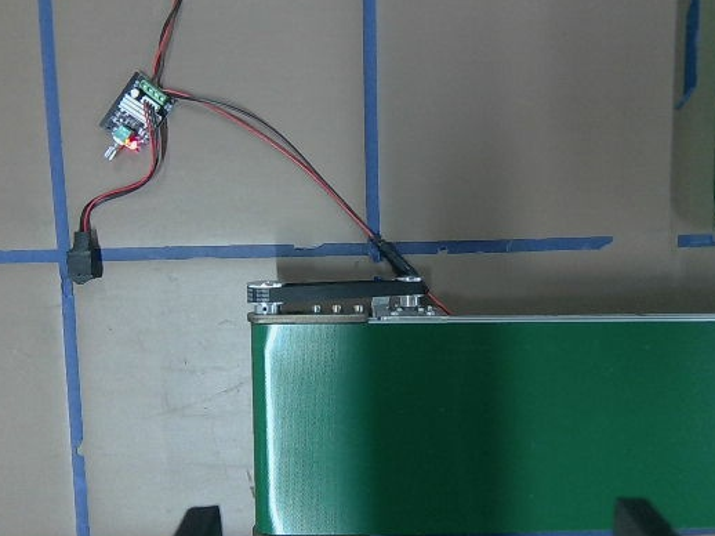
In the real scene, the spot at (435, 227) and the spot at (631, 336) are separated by 16.2 centimeters, point to point.
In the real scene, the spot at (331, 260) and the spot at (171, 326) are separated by 13.6 centimeters, point to point.
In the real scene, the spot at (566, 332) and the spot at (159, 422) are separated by 32.0 centimeters, point to point.
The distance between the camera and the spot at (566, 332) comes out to 43.0 centimeters.
